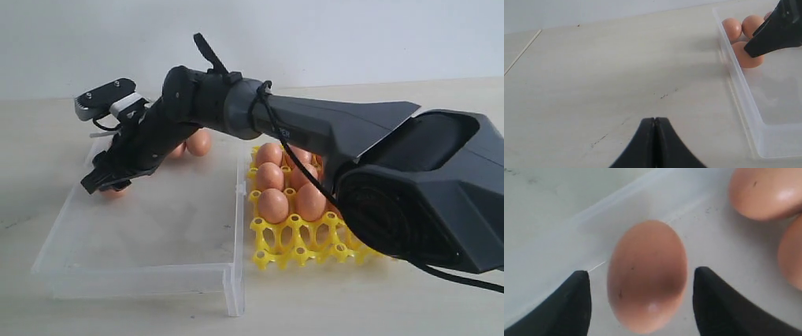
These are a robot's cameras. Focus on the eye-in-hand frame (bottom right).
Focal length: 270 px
How far should the jaws open to grab the lone egg at column 646, row 275? Round it. Reply in plain English. Answer: I'd say 4 centimetres.
Can you estimate how long the lone egg at column 646, row 275 is? Round it. Reply in plain English. Answer: Estimated 6 centimetres.
Depth estimate for the lone egg at column 646, row 275, please. Round it. Reply in plain English. Answer: The lone egg at column 646, row 275 sits about 12 centimetres away.
